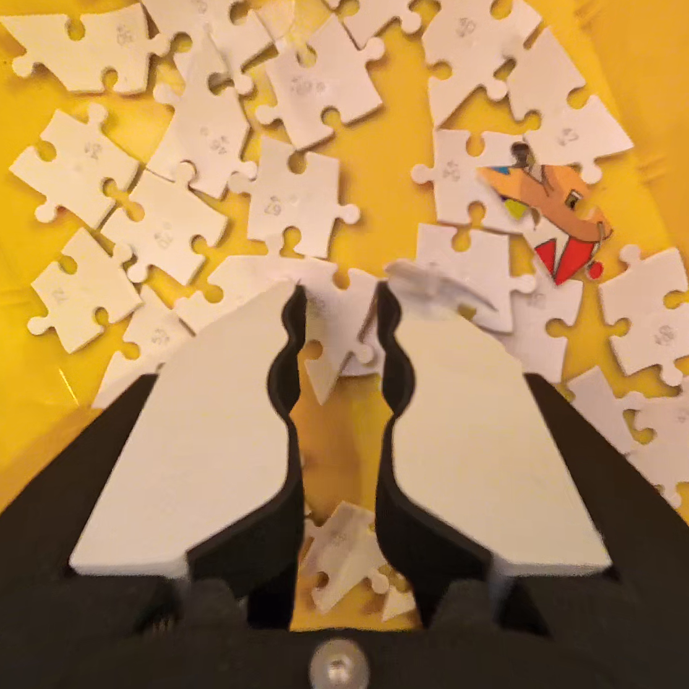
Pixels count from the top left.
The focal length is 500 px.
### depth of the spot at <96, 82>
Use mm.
The camera is 141 mm from the spot at <96, 82>.

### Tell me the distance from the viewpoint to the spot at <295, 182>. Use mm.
It's roughly 143 mm from the lens.

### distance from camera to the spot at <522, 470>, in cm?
That's 8 cm.

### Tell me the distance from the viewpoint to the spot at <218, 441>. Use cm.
It's roughly 8 cm from the lens.

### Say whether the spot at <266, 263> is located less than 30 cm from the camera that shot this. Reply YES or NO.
YES.

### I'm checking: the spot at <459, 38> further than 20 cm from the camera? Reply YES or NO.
NO.

